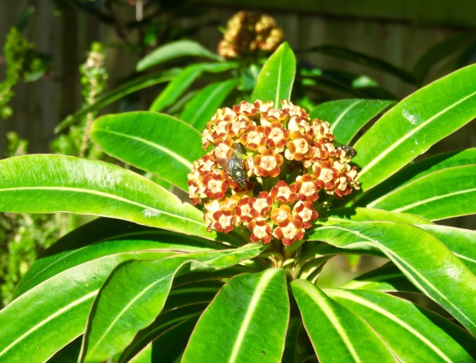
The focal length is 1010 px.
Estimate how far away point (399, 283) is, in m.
0.26
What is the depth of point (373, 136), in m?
0.26
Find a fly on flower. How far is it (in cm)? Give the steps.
Pixel: (235, 165)
Edge pixels: (233, 143), (243, 187)
Size in pixels = √((243 - 233)² + (187 - 143)²) = 45 px
Real size ≈ 1.1 cm
Distance from the camera = focal length × real size / size in pixels = 1010 × 1.1 / 45 = 24.7 cm
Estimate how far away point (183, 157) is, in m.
0.27
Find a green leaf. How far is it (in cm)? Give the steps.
Pixel: (107, 245)
Edge pixels: (19, 281), (222, 244)
Size in pixels = √((222 - 19)² + (281 - 244)²) = 206 px
Real size ≈ 5.4 cm
Distance from the camera = focal length × real size / size in pixels = 1010 × 5.4 / 206 = 26.5 cm
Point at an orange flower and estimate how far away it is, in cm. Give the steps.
Pixel: (268, 170)
Edge pixels: (188, 179), (356, 167)
Size in pixels = √((356 - 188)² + (179 - 167)²) = 168 px
Real size ≈ 4.0 cm
Distance from the camera = focal length × real size / size in pixels = 1010 × 4.0 / 168 = 24.0 cm
